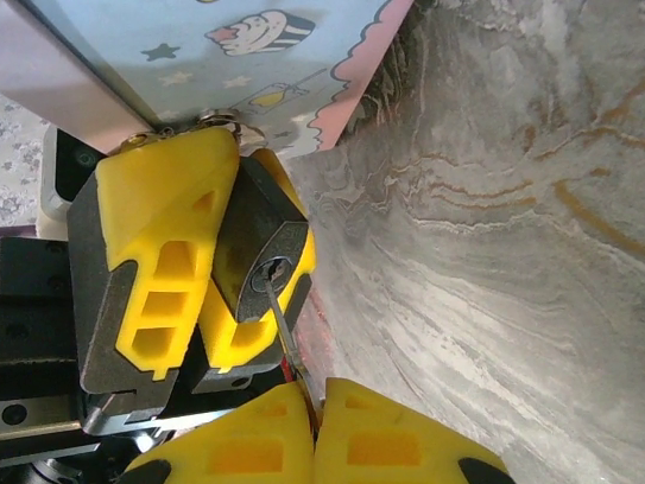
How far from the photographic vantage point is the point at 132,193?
0.353 ft

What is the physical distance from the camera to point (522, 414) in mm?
115

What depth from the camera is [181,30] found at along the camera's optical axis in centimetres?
7.8

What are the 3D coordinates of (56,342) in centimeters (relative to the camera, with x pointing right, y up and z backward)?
(-8.0, -3.0, -13.7)

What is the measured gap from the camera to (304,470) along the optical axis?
62mm

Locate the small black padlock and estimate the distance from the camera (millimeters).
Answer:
[264,239], 105 millimeters

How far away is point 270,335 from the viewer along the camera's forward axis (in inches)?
5.49

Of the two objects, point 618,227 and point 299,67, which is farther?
point 299,67

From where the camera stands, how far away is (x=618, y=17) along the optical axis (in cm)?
6.5

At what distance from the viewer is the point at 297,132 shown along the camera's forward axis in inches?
5.89

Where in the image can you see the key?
(282, 323)

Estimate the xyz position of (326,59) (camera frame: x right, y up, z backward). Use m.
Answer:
(0.001, 0.041, -0.103)

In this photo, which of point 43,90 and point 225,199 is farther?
point 225,199

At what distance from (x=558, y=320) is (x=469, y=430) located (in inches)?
2.68

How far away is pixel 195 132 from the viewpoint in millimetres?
113

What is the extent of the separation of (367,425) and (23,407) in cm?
10.8

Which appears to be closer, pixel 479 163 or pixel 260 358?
pixel 479 163

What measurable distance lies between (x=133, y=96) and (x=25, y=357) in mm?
85

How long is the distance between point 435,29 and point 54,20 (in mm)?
80
